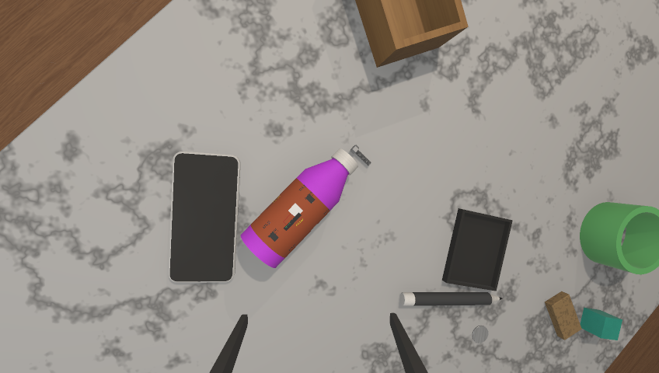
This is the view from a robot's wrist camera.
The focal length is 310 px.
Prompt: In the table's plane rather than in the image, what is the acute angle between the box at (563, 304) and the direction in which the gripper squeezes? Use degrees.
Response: 64

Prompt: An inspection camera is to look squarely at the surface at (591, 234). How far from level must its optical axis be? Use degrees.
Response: 0

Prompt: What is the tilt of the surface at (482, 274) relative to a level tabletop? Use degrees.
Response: 0

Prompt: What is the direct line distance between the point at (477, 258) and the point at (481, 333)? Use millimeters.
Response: 107

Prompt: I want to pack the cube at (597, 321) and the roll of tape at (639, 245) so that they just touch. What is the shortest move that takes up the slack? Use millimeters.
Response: 69

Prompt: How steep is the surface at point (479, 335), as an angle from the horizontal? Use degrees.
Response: 0

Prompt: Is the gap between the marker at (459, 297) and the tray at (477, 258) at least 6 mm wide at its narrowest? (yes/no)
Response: no

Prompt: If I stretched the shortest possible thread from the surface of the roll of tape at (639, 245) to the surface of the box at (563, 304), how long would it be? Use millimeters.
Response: 64

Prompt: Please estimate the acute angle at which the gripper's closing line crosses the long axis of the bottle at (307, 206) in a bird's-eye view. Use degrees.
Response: 46

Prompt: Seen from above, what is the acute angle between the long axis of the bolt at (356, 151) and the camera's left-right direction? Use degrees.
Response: 43

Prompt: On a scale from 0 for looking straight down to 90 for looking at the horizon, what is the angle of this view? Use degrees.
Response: 12

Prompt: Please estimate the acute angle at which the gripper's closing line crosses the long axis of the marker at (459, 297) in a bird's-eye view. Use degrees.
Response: 4

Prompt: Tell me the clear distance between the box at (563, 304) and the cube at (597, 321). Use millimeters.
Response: 11

